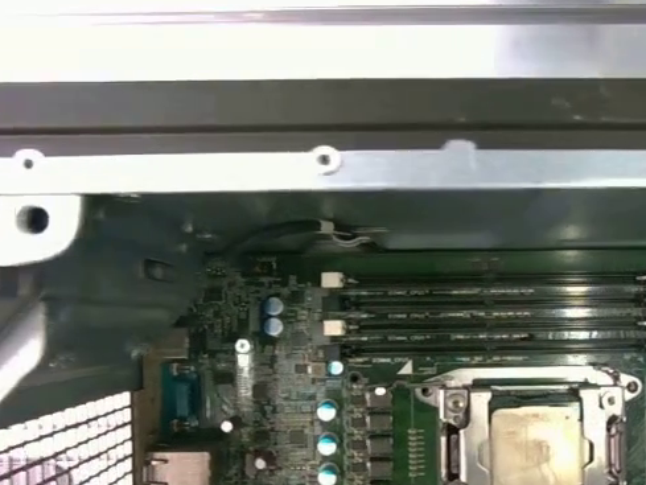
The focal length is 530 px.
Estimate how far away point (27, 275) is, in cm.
9.7
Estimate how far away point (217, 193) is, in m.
0.091
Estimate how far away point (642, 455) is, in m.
0.238
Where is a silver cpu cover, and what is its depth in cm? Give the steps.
Pixel: (531, 438)
Opposite edges: (441, 451), (624, 449)
Size in the image = √((624 - 441)² + (451 - 449)²) = 183 px
True size ≈ 8.2 cm
Depth = focal length · true size / size in the image = 530 · 8.2 / 183 = 23.7 cm
